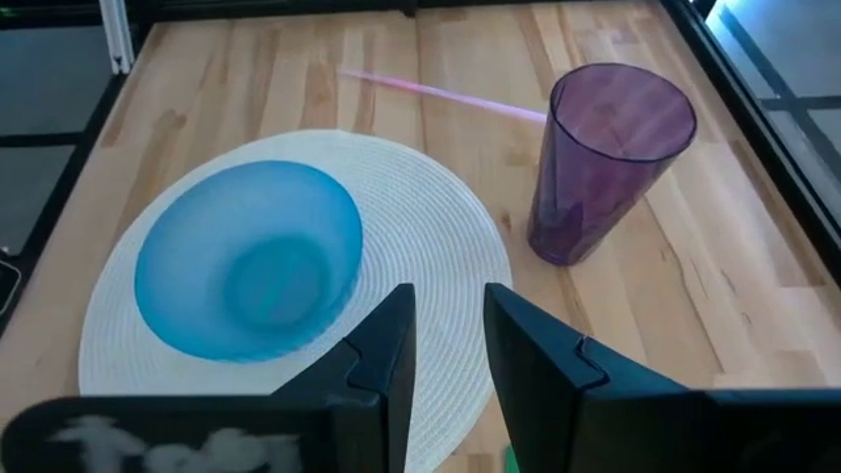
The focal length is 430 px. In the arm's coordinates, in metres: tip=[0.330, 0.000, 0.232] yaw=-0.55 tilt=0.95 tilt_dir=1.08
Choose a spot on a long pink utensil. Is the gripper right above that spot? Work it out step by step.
Long pink utensil: at (497, 107)
Spot straight below the gripper: (457, 445)
Error right in the picture: about 0.061 m
Error up in the picture: about 0.354 m
Picture right, in the arm's axes = (cos(yaw), sin(yaw)) = (cos(-0.55), sin(-0.55)) = (0.853, -0.523)
Picture up, in the arm's axes = (-sin(yaw), cos(yaw)) = (0.523, 0.853)
Move = error right * picture right + error up * picture up = 0.061 * (0.853, -0.523) + 0.354 * (0.523, 0.853) = (0.237, 0.270) m
Target = tip + move = (0.330, 0.000) + (0.237, 0.270) = (0.567, 0.270) m
Distance to move = sqrt(0.237^2 + 0.270^2) = 0.359 m
Lined up (within 0.02 m)? 0.359 >= 0.02, so no
